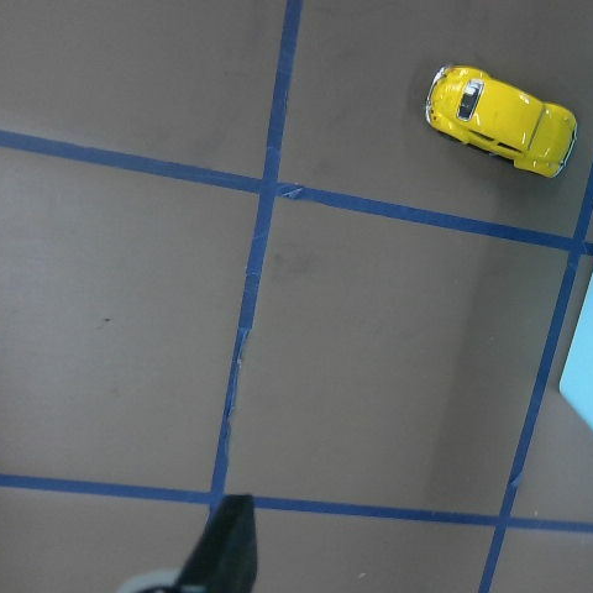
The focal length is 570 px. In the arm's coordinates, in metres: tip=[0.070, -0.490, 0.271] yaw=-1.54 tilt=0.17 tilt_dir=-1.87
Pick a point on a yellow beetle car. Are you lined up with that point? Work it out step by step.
Yellow beetle car: pixel (475, 108)
Where the gripper would land: (340, 315)
Offset right in the image ≈ 0.089 m
Offset up in the image ≈ 0.141 m
Image right, in the arm's axes = (cos(yaw), sin(yaw)) = (cos(-1.54), sin(-1.54)) = (0.031, -1.000)
Image up, in the arm's axes = (-sin(yaw), cos(yaw)) = (1.000, 0.031)
Move = offset right * image right + offset up * image up = 0.089 * (0.031, -1.000) + 0.141 * (1.000, 0.031) = (0.144, -0.085) m
Goal = tip + move = (0.070, -0.490) + (0.144, -0.085) = (0.214, -0.575) m
Distance to move = sqrt(0.144^2 + (-0.085)^2) = 0.167 m
Lined up (within 0.02 m)? 0.167 >= 0.02, so no
